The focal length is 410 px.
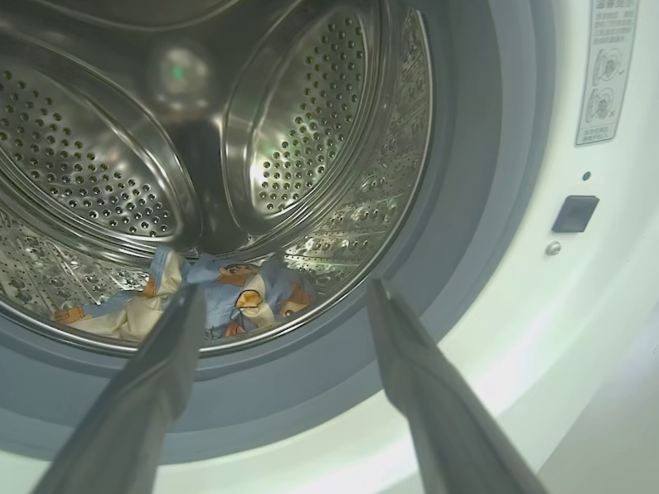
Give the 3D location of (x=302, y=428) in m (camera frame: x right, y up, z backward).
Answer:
(-0.017, -0.116, -0.254)

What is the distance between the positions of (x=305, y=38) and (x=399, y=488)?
0.467 meters

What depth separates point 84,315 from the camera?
0.360 m

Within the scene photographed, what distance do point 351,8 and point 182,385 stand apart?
0.504 m

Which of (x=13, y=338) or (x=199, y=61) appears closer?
(x=13, y=338)

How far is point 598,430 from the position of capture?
696 mm

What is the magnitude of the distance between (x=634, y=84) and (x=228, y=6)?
0.372m

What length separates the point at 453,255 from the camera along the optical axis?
9.05 inches

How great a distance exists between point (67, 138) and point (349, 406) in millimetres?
442

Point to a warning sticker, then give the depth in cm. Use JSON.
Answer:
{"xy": [605, 46], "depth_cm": 18.3}

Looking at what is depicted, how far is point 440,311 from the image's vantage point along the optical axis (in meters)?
0.238

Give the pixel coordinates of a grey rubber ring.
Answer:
(487, 180)

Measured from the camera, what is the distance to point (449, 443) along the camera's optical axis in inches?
2.55

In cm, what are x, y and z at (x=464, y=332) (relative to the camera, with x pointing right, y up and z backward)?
(8.4, -5.4, -25.8)

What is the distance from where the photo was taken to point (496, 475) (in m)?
0.058

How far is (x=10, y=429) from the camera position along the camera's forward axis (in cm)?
18.6

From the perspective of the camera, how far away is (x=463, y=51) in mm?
190

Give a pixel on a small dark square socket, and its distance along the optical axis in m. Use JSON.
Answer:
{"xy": [576, 212], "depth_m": 0.232}

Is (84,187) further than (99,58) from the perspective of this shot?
Yes

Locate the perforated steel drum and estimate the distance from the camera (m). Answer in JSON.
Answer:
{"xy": [55, 147], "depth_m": 0.455}

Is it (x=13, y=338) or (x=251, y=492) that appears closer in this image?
(x=13, y=338)
